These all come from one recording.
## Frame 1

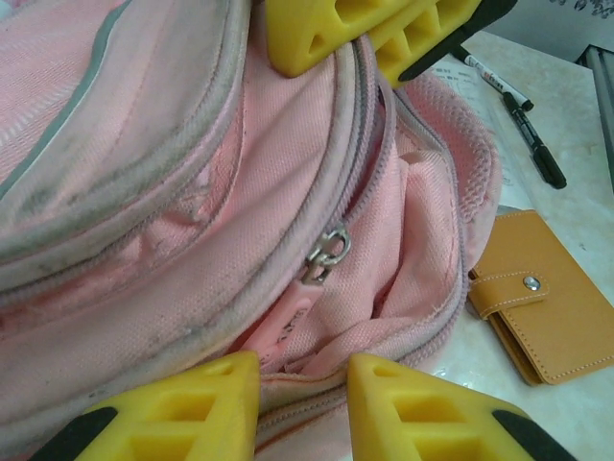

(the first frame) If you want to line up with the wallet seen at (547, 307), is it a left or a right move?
Right
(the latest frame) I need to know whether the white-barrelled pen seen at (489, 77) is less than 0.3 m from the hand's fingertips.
No
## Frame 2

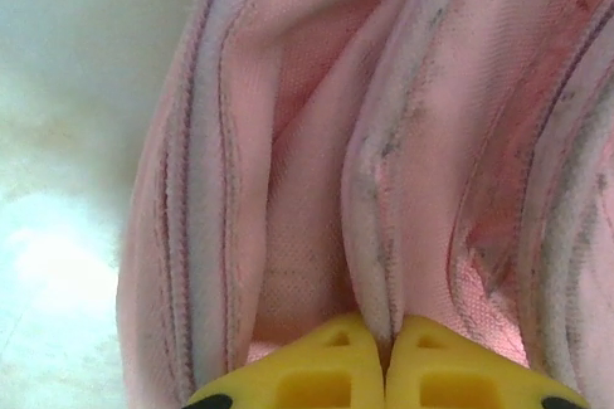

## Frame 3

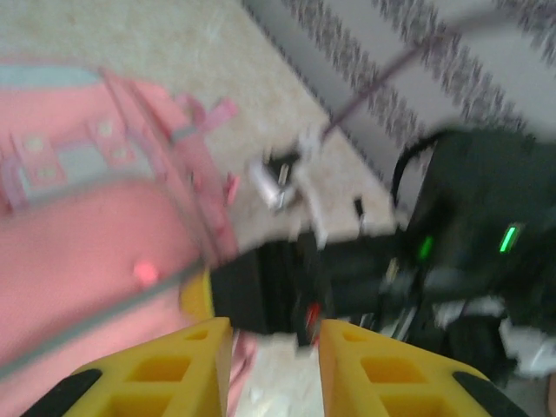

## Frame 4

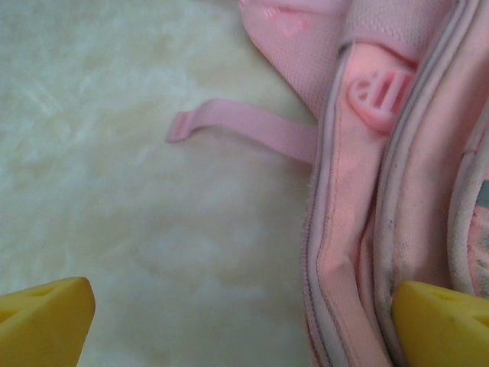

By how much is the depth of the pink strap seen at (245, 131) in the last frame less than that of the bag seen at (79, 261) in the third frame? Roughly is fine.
0.05 m
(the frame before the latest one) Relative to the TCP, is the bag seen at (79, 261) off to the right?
No
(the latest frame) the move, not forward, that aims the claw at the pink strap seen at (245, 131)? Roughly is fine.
0.00 m to the right; 0.02 m up
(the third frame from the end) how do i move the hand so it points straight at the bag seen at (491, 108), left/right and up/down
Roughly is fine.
0.03 m to the right; 0.03 m up
